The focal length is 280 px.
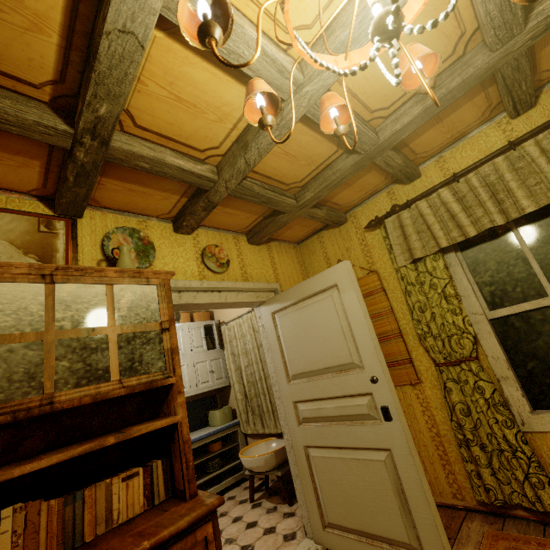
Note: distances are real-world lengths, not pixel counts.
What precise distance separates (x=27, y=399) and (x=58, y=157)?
1.33 m

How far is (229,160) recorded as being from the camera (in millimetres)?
1884

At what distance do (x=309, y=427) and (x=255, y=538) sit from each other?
1.31 m

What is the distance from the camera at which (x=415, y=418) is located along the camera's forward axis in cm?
257

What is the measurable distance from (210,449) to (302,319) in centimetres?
292

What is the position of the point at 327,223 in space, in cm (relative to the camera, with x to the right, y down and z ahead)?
(60, -58, 311)

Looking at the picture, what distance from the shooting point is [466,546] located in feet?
6.30

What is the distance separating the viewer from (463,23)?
4.81 feet

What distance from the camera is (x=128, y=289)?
5.19 ft

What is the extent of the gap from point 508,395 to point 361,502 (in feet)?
4.47

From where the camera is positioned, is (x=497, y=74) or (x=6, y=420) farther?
(x=497, y=74)

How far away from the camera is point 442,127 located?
7.25ft

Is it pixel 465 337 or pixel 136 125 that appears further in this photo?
pixel 465 337

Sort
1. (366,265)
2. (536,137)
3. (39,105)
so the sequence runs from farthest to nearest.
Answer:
(366,265), (536,137), (39,105)

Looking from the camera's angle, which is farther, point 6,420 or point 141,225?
point 141,225

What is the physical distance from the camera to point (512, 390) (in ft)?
6.81

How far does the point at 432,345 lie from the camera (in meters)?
2.38

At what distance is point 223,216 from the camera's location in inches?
105

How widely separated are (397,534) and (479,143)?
3000mm

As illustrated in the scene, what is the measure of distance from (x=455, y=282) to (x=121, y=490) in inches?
107

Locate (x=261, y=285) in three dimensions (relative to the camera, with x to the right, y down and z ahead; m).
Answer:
(-0.14, 0.11, 2.85)

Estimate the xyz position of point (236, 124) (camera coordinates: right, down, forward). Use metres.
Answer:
(-0.24, -0.94, 1.71)

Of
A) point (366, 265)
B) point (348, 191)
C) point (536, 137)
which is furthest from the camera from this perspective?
point (366, 265)
